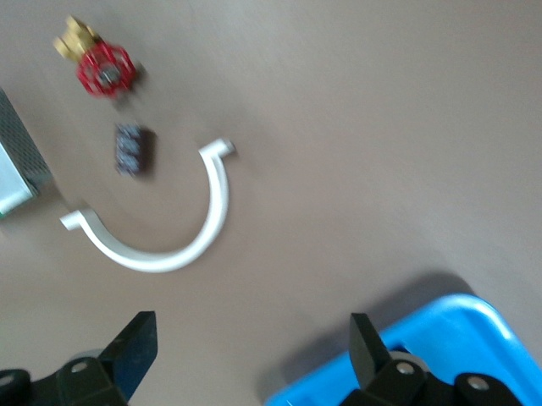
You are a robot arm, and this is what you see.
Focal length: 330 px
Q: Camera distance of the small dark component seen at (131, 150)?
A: About 31.3 centimetres.
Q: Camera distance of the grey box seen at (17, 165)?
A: About 32.5 centimetres.
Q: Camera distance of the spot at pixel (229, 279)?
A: About 35.4 centimetres.
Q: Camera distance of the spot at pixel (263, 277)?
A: About 34.8 centimetres.
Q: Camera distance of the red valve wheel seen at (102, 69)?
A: About 28.9 centimetres.
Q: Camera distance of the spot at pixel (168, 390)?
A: About 39.5 centimetres.
